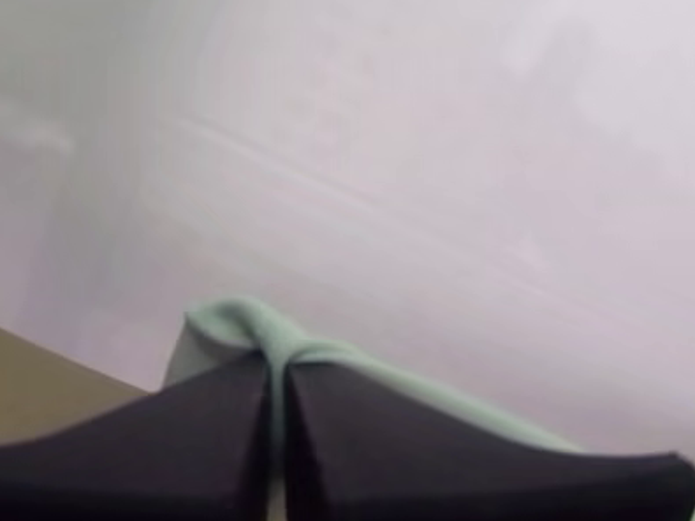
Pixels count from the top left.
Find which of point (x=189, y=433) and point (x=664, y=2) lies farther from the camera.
point (x=664, y=2)
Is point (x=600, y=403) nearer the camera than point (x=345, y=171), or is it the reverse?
point (x=345, y=171)
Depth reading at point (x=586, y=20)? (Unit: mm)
583mm
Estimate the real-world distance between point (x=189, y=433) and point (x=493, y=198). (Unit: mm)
643mm
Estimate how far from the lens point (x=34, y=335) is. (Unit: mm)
670mm
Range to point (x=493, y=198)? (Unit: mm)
673mm
